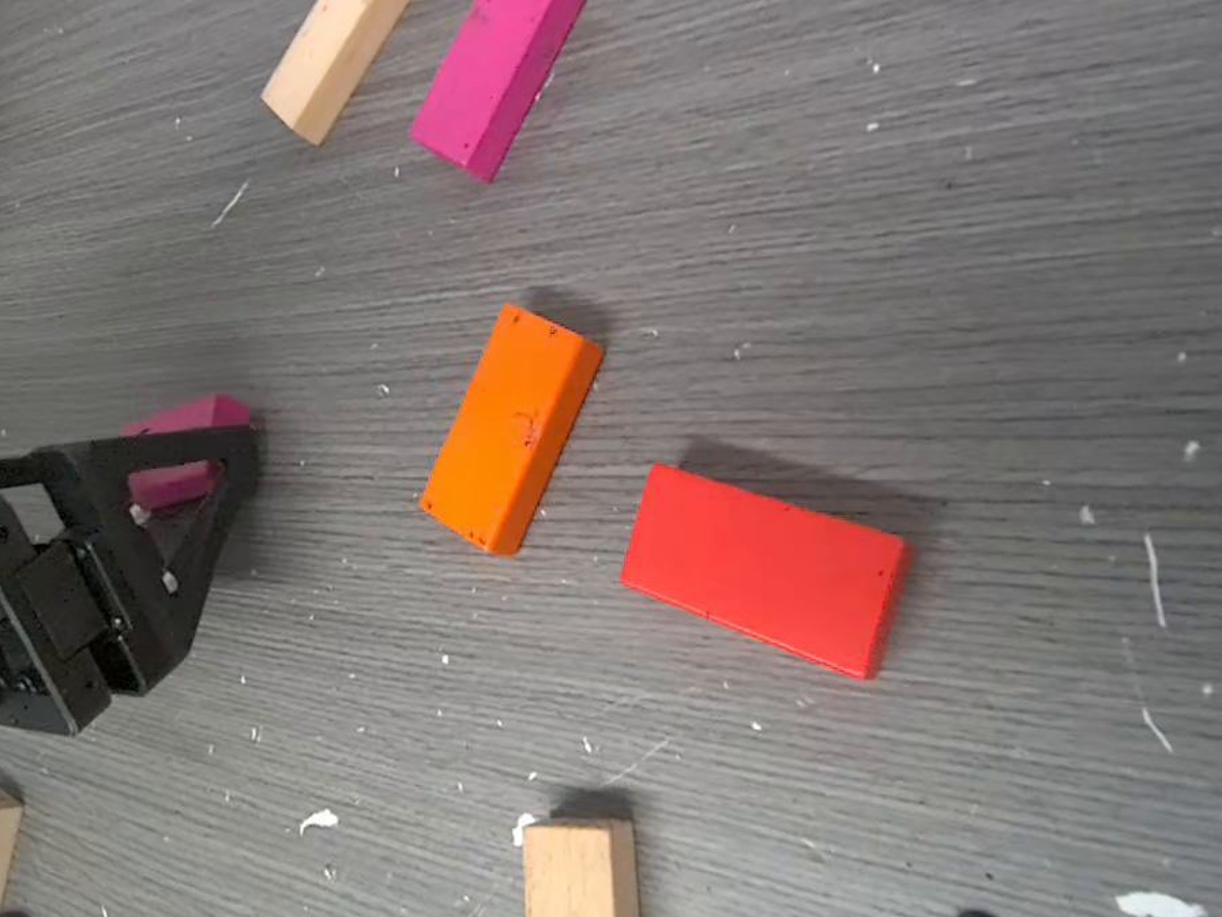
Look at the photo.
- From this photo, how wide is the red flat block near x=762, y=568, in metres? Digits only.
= 0.029
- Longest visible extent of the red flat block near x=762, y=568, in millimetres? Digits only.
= 62
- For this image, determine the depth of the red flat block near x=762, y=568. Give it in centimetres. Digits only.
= 20.7
